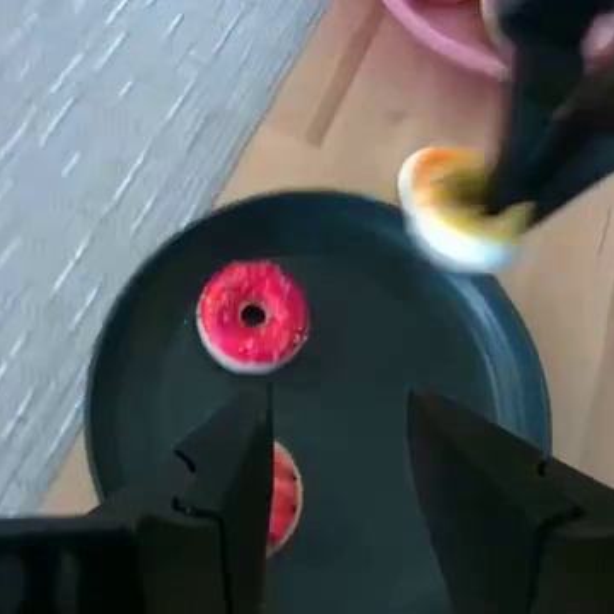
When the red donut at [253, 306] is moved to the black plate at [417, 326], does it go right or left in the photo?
Right
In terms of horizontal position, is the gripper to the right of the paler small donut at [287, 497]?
Yes
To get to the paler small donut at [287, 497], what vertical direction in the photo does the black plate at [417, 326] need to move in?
Down
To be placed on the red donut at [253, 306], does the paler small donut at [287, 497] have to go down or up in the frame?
Up
